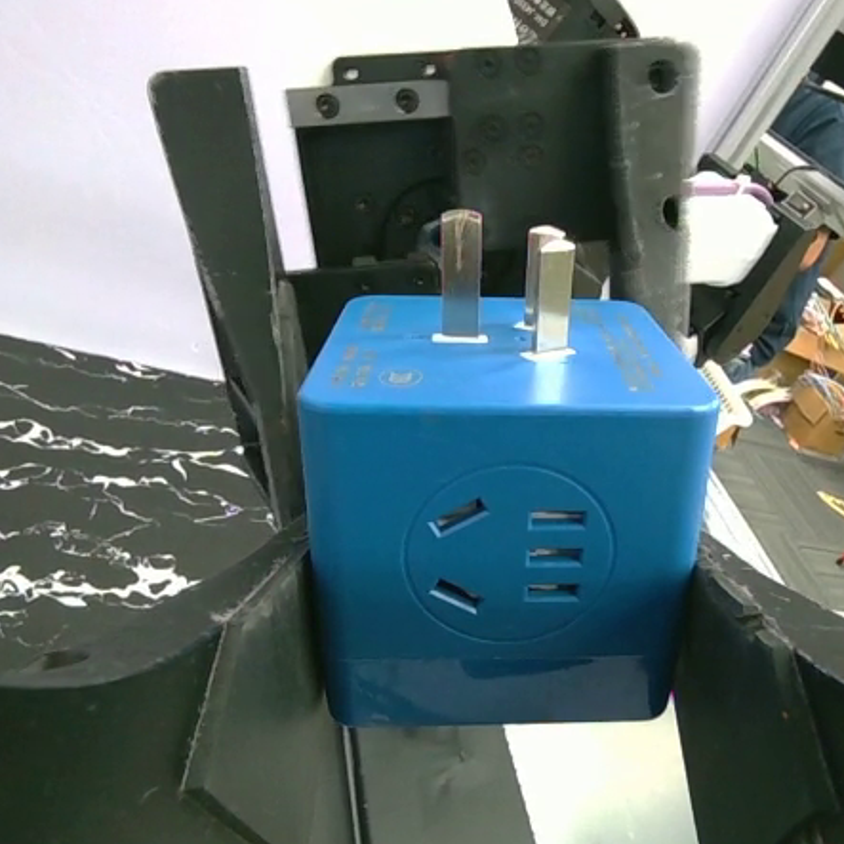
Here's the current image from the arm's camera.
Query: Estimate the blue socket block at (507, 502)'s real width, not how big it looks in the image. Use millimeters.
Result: 57 millimeters
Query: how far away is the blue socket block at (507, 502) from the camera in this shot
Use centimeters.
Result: 10.6 centimeters
